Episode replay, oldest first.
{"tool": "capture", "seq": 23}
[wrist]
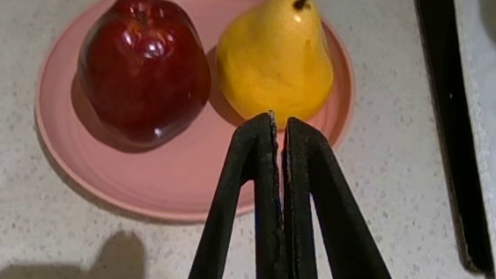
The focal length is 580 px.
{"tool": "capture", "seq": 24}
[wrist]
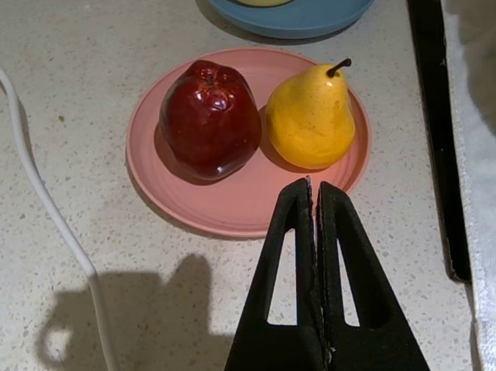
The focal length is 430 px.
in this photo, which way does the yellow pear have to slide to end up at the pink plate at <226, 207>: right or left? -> Left.
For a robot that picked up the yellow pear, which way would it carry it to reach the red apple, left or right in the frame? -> Left.
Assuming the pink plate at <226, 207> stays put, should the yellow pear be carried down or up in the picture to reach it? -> Down.
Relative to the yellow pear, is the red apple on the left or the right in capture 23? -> Left.
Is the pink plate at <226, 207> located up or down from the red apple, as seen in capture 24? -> Down.
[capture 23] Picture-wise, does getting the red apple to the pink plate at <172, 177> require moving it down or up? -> Down.
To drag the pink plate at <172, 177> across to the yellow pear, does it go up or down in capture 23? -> Up.
